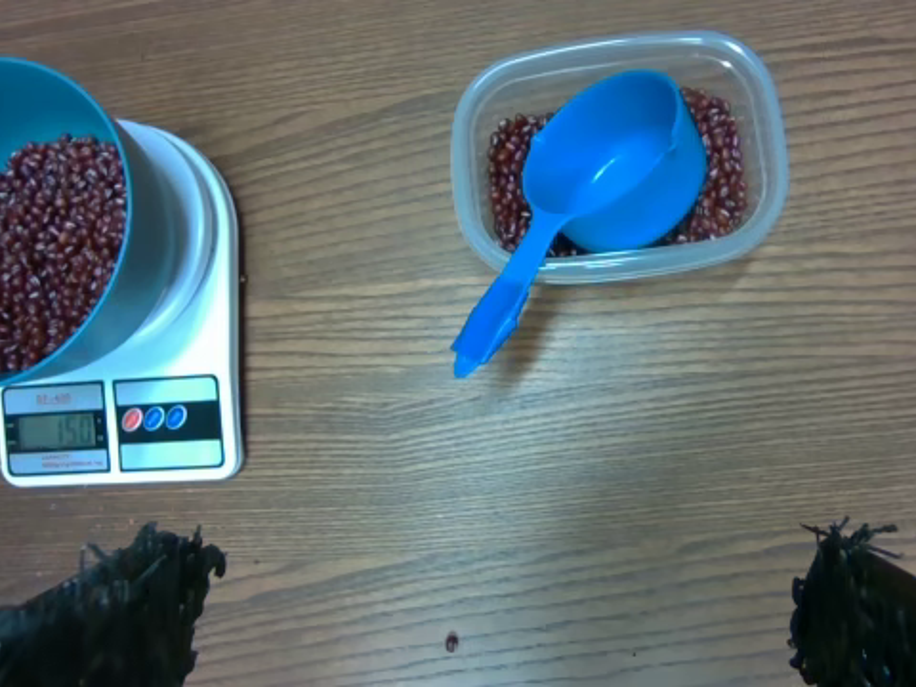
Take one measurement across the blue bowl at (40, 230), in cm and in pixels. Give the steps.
Real span ≈ 15.6 cm
Edge pixels: (40, 65), (40, 376)
Span in the image = 376 − 65 = 311 px
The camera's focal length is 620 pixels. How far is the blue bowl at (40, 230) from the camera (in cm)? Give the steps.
Depth = focal length × real span / span in the image = 620 × 15.6 / 311 = 31.1 cm
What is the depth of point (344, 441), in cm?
37.2
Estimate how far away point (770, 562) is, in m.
0.338
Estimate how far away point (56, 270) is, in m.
0.350
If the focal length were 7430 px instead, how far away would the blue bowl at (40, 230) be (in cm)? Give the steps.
Depth = focal length × real span / span in the image = 7430 × 15.6 / 311 = 372.7 cm
